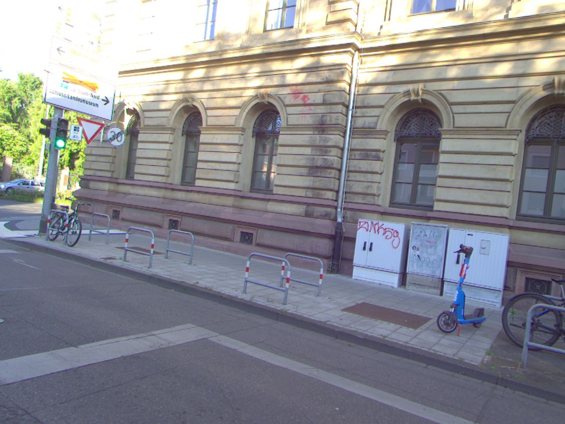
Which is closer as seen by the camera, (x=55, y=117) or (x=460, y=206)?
(x=460, y=206)

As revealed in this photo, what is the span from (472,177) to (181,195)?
930cm

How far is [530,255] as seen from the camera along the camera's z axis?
8003 mm

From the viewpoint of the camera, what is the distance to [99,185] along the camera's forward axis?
16315 millimetres

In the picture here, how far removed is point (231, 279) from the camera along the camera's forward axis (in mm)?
8165

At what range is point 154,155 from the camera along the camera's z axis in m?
14.5

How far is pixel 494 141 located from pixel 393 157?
2517mm

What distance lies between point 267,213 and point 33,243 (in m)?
5.85

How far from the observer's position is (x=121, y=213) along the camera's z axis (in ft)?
50.3

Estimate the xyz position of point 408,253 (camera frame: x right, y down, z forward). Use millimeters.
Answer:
(2923, 928, 9348)

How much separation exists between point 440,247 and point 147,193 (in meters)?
10.1

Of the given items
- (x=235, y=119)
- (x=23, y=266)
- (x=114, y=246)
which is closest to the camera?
(x=23, y=266)

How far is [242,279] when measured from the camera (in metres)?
8.21

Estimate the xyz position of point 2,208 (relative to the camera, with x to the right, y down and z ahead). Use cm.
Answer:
(-1363, -14, 2145)

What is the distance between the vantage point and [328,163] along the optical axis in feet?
34.3

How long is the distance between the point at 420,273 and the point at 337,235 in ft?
7.59

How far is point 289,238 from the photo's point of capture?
10.9 meters

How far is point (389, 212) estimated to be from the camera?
10.1 meters

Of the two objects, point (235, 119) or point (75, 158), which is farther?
point (75, 158)

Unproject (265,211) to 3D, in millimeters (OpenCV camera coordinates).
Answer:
(-469, -2, 12037)

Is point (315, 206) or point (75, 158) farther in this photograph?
point (75, 158)

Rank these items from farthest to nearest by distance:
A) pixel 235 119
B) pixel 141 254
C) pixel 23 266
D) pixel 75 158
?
pixel 75 158
pixel 235 119
pixel 141 254
pixel 23 266

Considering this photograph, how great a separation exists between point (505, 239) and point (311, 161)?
16.6 feet
